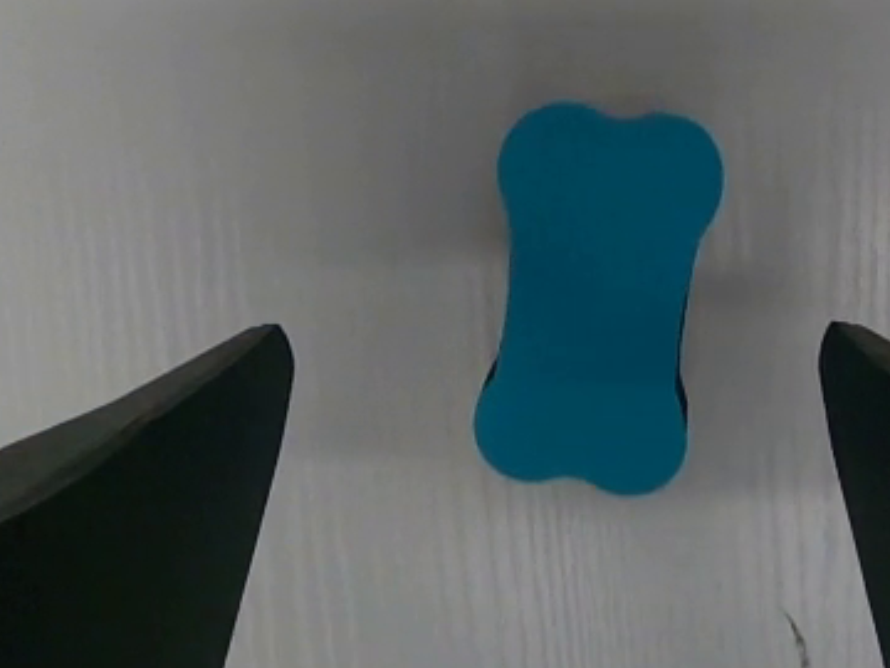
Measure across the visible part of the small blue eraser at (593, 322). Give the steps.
Actual span ≈ 6.3 cm
Endpoints: (576, 479), (616, 120)
Apparent span = √((616 - 576)² + (479 - 120)²) = 361 px
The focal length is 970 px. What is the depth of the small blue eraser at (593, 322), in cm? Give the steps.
Depth = focal length · actual span / apparent span = 970 · 6.3 / 361 = 16.9 cm
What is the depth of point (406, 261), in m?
0.197
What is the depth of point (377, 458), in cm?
20.3
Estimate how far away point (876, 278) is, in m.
0.190
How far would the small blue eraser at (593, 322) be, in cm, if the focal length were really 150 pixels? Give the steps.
Depth = focal length · actual span / apparent span = 150 · 6.3 / 361 = 2.6 cm
